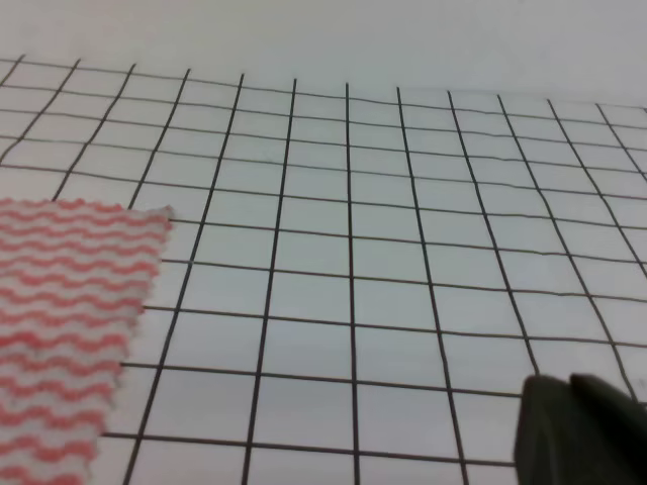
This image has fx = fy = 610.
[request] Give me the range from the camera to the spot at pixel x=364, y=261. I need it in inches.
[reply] Estimated at 15.7 in.
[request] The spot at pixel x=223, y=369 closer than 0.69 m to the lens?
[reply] Yes
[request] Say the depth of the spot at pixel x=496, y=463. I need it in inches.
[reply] It's roughly 11.8 in from the lens.
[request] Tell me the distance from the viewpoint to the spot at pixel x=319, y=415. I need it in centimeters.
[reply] 30.5 cm or so.
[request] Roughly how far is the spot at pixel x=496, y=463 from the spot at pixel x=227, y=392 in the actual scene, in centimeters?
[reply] I'd say 13.5 cm.
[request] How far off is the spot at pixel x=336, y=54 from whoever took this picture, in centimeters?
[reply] About 57.5 cm.
